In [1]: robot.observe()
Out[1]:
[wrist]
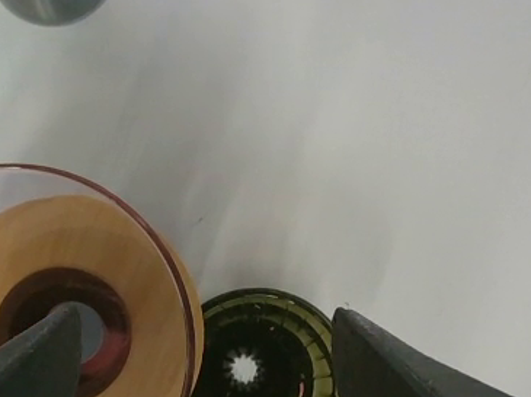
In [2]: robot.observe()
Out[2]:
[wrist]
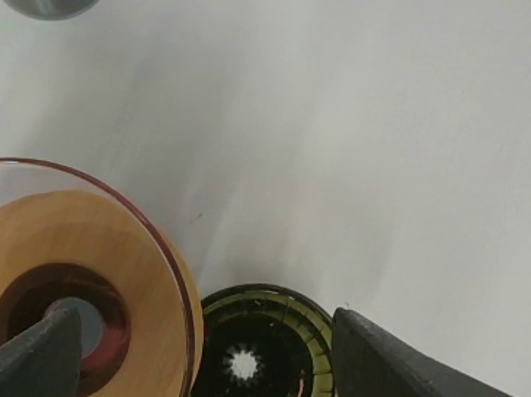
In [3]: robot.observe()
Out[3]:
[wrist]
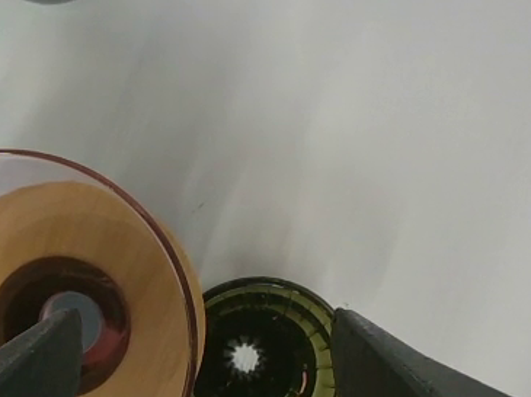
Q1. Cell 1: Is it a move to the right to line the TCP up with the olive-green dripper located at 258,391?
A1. yep

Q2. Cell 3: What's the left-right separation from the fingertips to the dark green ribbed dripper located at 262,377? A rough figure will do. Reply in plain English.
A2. My estimate is 0.03 m to the right.

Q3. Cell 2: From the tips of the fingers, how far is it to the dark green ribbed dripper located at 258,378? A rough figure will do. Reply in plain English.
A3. Around 0.23 m, I'd say.

